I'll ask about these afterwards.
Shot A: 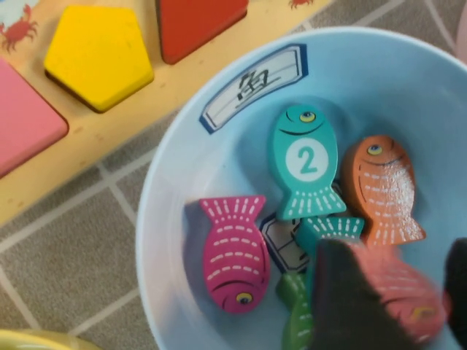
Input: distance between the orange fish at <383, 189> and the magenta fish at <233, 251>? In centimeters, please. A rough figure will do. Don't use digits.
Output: six centimetres
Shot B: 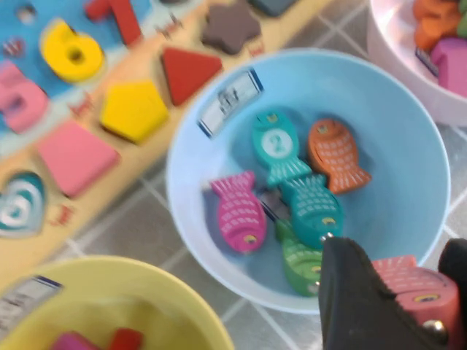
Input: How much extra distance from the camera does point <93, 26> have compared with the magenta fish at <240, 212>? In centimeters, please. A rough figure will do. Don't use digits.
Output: five centimetres
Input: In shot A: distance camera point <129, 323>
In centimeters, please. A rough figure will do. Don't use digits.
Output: sixteen centimetres
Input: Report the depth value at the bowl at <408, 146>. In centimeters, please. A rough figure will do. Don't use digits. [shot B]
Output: twenty-one centimetres
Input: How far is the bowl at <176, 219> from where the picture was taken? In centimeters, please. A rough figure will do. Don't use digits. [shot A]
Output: fifteen centimetres
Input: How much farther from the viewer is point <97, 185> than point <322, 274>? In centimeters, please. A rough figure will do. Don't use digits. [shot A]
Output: seven centimetres
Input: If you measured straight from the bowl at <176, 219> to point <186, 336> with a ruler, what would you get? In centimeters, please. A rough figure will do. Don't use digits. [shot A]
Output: four centimetres
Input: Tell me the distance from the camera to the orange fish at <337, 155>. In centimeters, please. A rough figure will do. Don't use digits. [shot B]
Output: twenty-three centimetres
